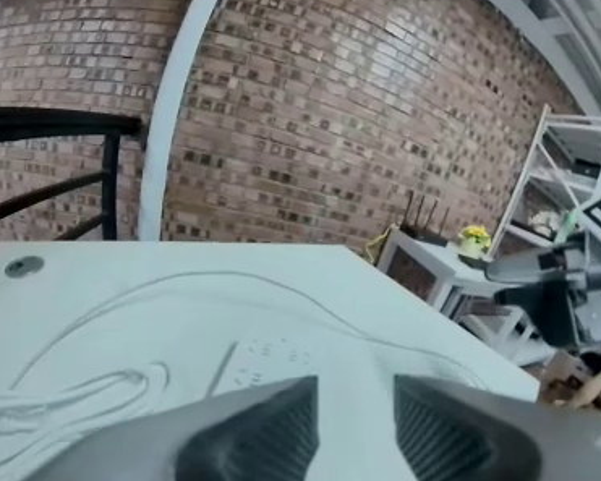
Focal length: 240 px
Camera-to-point at (234, 76) range?
1. 98.7 cm 2. 164.2 cm
1.

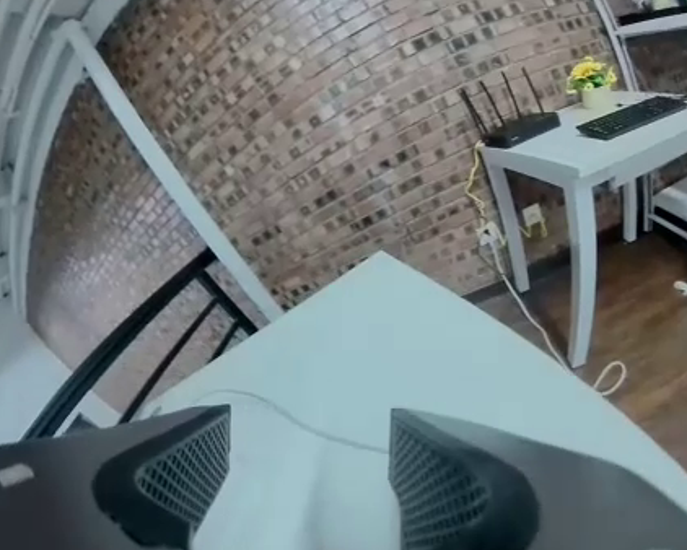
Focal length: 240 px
Camera-to-point at (482, 226) range?
1. 104.6 cm 2. 71.9 cm
1.

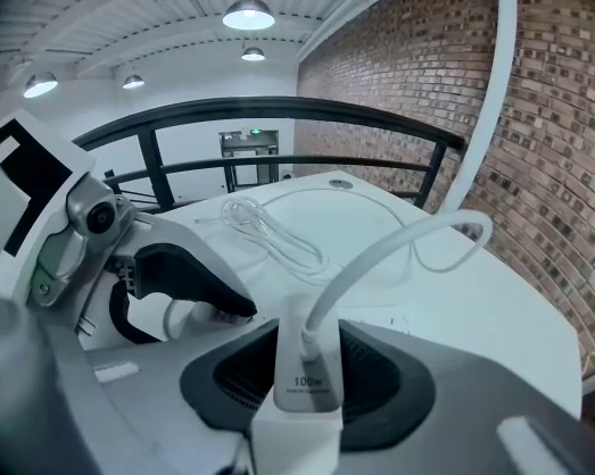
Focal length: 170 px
Camera-to-point at (221, 161) range?
1. 41.9 cm 2. 59.9 cm
2.

